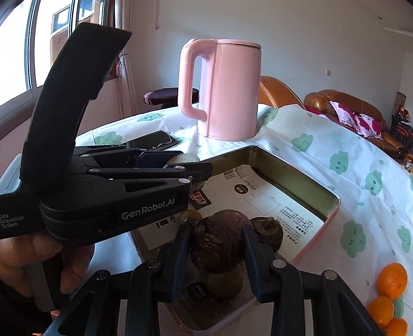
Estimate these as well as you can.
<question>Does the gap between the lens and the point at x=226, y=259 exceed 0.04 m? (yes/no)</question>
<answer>Yes</answer>
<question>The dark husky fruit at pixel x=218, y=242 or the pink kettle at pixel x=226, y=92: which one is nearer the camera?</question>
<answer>The dark husky fruit</answer>
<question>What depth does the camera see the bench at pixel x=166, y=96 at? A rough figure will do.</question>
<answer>Approximately 164 cm</answer>
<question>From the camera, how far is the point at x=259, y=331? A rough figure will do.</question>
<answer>Approximately 9 cm</answer>
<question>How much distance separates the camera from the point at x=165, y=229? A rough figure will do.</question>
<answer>Approximately 18 cm</answer>
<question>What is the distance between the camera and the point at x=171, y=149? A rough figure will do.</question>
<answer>Approximately 33 cm</answer>
